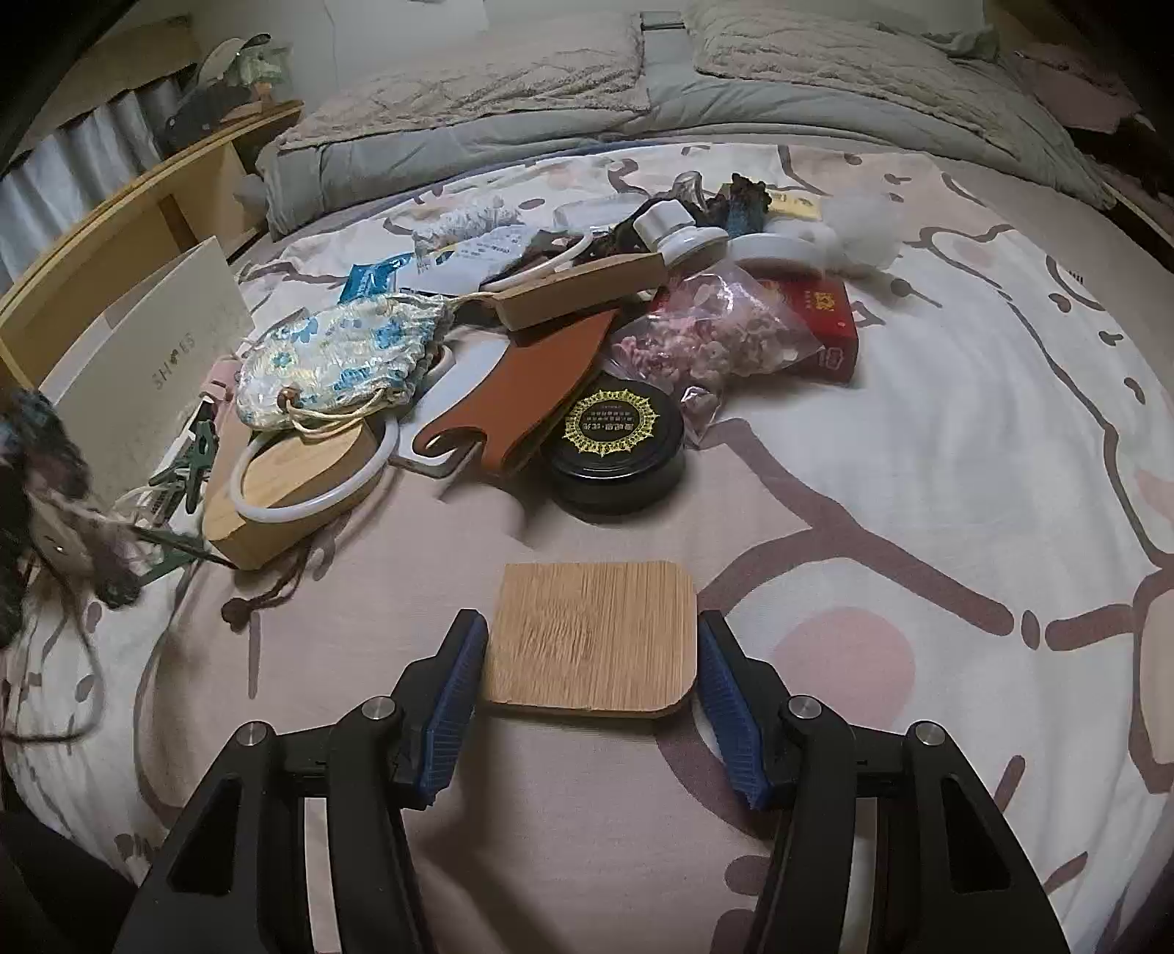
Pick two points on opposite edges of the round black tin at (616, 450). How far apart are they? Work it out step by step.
Real size ≈ 4.2 cm
Edges: (570, 409), (665, 494)
Size in pixels = √((665 - 570)² + (494 - 409)²) = 127 px
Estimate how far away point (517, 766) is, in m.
0.101
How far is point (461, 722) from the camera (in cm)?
8.9
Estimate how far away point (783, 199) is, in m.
0.226
